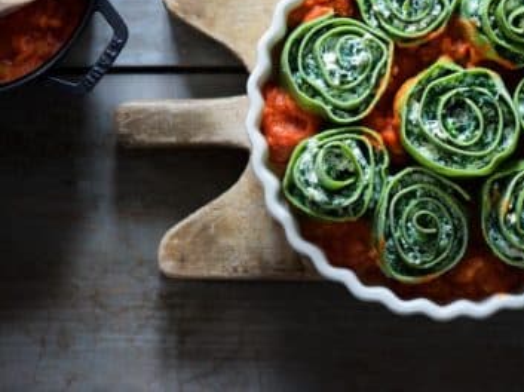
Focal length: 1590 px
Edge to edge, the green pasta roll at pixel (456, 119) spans 3.3 inches.
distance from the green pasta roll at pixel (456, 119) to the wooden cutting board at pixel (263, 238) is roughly 7.2 inches
